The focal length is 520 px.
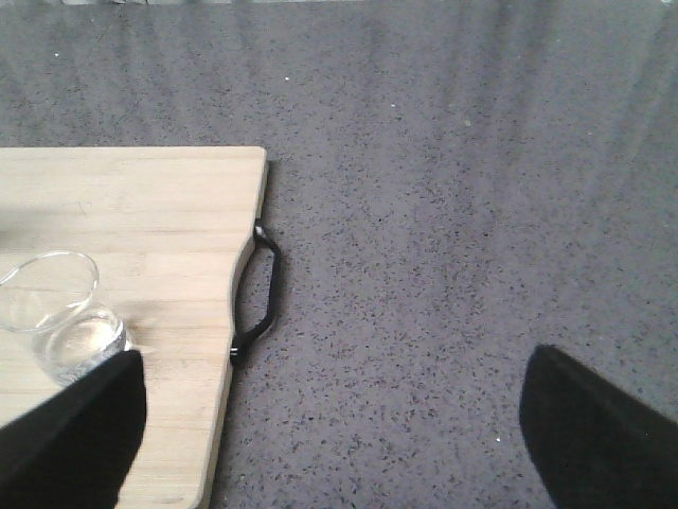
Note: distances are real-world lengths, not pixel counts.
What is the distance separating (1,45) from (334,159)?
0.455m

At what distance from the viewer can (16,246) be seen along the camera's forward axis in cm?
36.1

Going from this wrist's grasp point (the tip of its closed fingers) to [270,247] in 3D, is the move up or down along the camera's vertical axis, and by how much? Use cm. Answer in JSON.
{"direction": "up", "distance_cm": 2.9}

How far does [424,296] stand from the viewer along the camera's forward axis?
0.345m

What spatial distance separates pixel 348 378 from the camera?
30.5 cm

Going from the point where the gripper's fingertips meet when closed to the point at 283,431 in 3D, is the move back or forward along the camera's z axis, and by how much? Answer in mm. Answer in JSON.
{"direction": "forward", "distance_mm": 166}

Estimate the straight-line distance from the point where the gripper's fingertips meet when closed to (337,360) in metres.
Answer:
0.200

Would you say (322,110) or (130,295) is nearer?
(130,295)

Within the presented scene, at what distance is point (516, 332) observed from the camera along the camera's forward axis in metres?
0.325

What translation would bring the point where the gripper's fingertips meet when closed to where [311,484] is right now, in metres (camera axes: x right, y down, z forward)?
(-0.016, 0.090, 0.147)

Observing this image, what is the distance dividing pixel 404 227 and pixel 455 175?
0.250ft

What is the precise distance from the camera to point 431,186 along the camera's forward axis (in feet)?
1.389

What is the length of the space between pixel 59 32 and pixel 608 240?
0.643 metres

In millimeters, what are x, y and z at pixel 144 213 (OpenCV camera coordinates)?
(-145, -22, 381)

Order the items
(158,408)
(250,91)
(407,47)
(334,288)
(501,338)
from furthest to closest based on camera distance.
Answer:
(407,47), (250,91), (334,288), (501,338), (158,408)

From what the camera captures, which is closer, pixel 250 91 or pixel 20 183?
pixel 20 183

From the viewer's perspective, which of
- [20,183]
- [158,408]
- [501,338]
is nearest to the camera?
[158,408]

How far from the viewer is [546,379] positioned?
10.6 cm

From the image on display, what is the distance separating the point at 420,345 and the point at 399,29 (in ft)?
1.436

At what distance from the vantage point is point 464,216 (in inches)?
15.62

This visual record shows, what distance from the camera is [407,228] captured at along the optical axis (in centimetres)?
39.0

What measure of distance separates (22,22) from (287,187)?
48.0 cm

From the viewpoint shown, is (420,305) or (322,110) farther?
(322,110)

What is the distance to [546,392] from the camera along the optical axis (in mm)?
106

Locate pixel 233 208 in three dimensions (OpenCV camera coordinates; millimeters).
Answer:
(-80, -26, 382)

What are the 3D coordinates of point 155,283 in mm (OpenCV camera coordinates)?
(-121, 26, 335)

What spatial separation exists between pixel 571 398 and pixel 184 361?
24.0 centimetres
